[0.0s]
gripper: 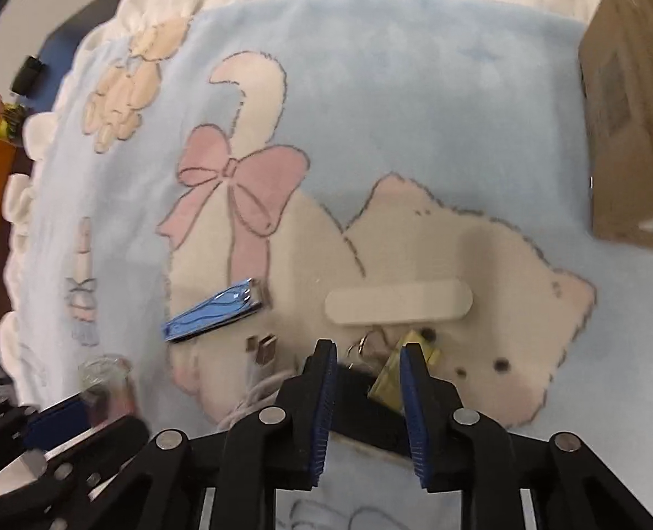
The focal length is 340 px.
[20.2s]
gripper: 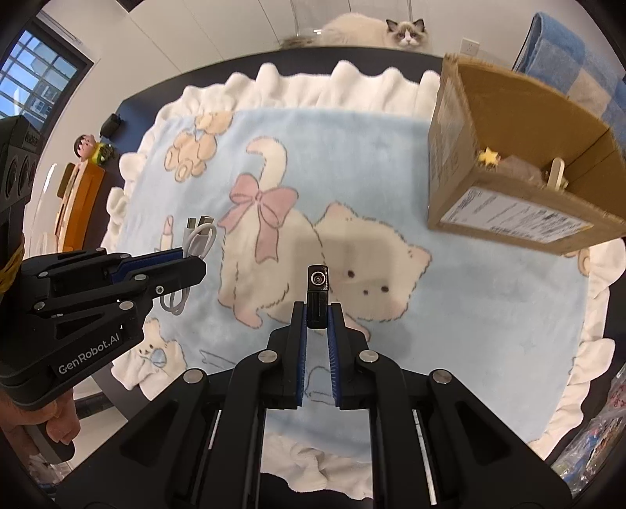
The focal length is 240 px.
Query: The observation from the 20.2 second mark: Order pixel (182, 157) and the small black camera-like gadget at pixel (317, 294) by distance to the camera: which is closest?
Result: the small black camera-like gadget at pixel (317, 294)
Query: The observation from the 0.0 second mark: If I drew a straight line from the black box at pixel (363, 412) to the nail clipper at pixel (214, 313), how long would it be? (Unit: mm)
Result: 89 mm
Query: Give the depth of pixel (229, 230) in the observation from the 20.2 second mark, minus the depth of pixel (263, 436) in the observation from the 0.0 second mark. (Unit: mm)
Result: 204 mm
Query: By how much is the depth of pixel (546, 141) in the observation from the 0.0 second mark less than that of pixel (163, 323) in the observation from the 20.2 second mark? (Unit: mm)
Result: 144 mm
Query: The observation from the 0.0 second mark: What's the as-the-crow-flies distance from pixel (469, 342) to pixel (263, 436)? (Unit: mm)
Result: 102 mm
